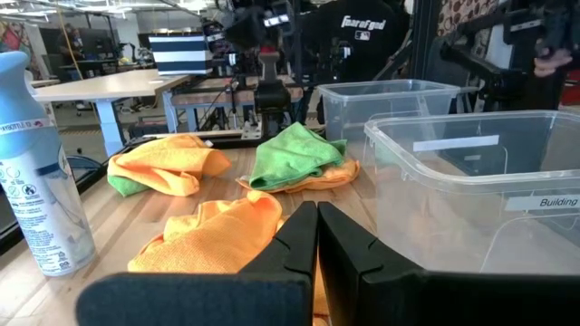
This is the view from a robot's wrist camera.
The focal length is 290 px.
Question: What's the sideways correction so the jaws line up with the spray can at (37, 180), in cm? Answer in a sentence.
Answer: The left/right gap between the gripper fingers and the spray can at (37, 180) measures 27.4 cm to the left.

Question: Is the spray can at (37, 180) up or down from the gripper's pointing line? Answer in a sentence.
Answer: In the tool frame, the vertical direction toward the spray can at (37, 180) is down.

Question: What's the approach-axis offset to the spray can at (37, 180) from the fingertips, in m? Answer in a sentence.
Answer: Projected onto the approach axis, the distance from the fingertips to the spray can at (37, 180) comes to 0.179 m.

